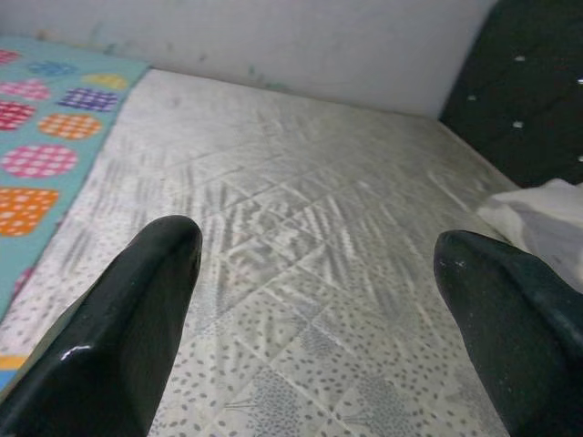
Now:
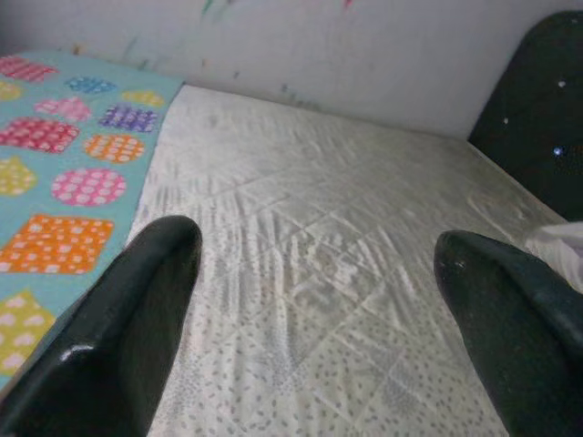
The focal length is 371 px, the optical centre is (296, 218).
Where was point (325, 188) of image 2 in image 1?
[280, 161]
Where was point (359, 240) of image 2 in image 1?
[306, 208]
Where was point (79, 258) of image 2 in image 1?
[20, 222]
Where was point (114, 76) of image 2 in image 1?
[78, 61]
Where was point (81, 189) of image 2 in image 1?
[31, 163]
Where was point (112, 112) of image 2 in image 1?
[72, 93]
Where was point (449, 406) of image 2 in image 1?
[367, 349]
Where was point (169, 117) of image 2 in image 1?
[131, 99]
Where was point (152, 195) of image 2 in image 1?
[103, 168]
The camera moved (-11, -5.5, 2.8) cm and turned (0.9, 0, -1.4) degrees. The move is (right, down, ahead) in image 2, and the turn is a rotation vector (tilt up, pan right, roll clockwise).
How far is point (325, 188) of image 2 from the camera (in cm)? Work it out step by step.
Same point in image 1: (280, 161)
Lens distortion: small
Without the rotation = (280, 161) rotated by (-0.9, 0, 1.4) degrees = (281, 167)
Shift in x = 281 − 325 = -44 px
Pixels from centre = 281 − 296 = -15 px
Depth = (focal length × move right − pixels from centre × move ahead) ÷ shift = (371 × (-11) − (-15) × 2.8) ÷ (-44) = (-4081 − (-42)) ÷ (-44) = -4039 ÷ (-44) = 91.8 cm
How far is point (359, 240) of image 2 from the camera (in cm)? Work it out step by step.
Same point in image 1: (306, 208)
Lens distortion: small
Without the rotation = (306, 208) rotated by (-0.9, 0, 1.4) degrees = (306, 214)
Shift in x = 306 − 359 = -53 px
Pixels from centre = 306 − 296 = 10 px
Depth = (focal length × move right − pixels from centre × move ahead) ÷ shift = (371 × (-11) − 10 × 2.8) ÷ (-53) = (-4081 − 28) ÷ (-53) = -4109 ÷ (-53) = 77.5 cm
